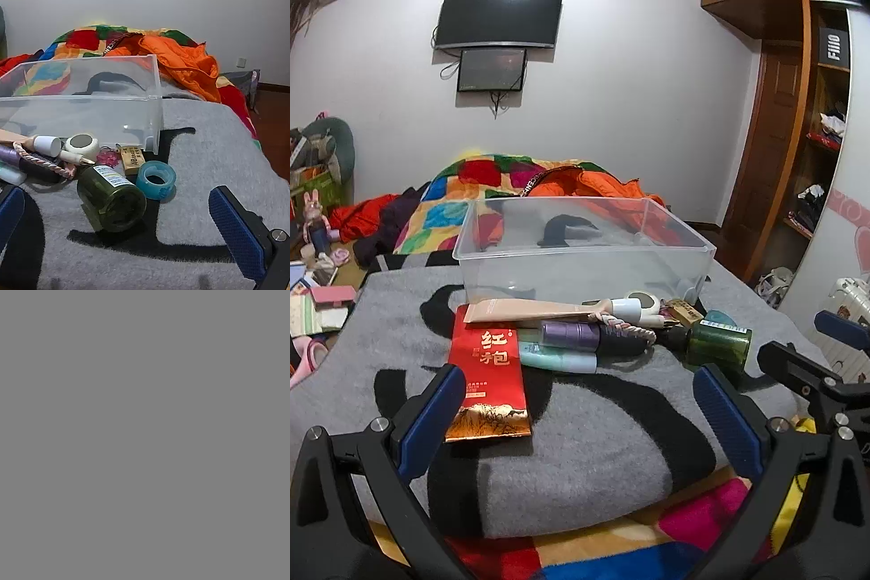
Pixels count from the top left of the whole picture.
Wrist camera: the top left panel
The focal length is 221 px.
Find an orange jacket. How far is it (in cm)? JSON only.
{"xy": [176, 61], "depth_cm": 56.9}
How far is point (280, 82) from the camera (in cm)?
178.9
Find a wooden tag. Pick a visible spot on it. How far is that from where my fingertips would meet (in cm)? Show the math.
Where the fingertips would meet: at (116, 187), depth ≈ 12.9 cm
Wooden tag: at (132, 157), depth ≈ 24.6 cm
Forward = object depth − fingertip depth = 24.6 − 12.9 = 11.7 cm
Right of the fingertips ≈ 1.8 cm
Down from the fingertips ≈ -0.1 cm
Total distance = √(forward² + right² + down²) = √(11.7² + 1.8² + (-0.1)²) = 11.8 cm
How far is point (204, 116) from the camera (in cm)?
32.7
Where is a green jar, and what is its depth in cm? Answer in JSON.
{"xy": [114, 198], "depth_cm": 15.3}
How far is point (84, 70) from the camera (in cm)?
38.2
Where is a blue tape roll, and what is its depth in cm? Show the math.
Location: (157, 177)
Opposite edges: (137, 175), (175, 186)
Apparent size = √((175 − 137)² + (186 − 175)²) = 40 px
Physical size ≈ 3.9 cm
Depth = focal length × physical size ÷ apparent size = 221 × 3.9 ÷ 40 = 21.5 cm
